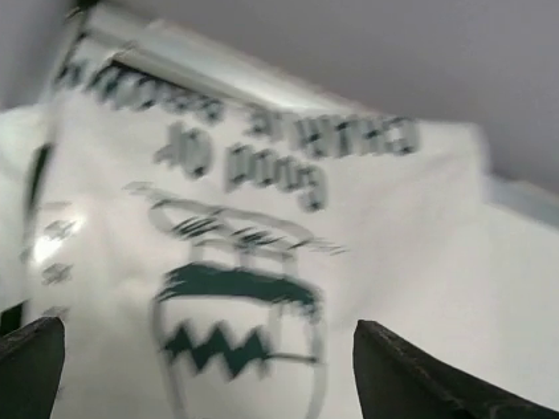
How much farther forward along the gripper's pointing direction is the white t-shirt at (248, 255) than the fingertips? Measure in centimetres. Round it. It's 9cm.
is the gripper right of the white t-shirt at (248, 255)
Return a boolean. False
